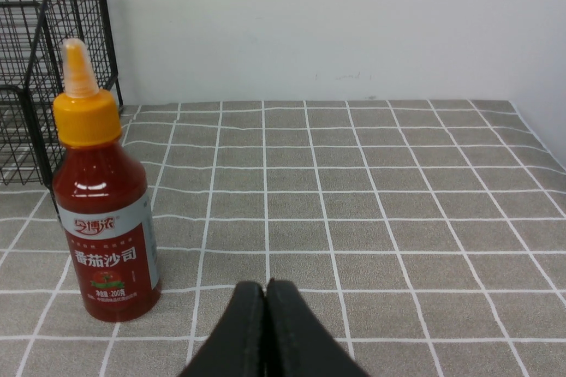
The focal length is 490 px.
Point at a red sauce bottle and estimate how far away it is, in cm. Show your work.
Position in the image: (103, 201)
Edges: (52, 187), (144, 171)
Size in the image = sqrt((144 - 52)^2 + (187 - 171)^2) = 93 px
Physical size: about 5.1 cm
Depth = focal length * physical size / size in the image = 490 * 5.1 / 93 = 26.9 cm
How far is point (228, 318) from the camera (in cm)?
9.5
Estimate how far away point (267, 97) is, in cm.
59.5
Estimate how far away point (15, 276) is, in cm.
35.7
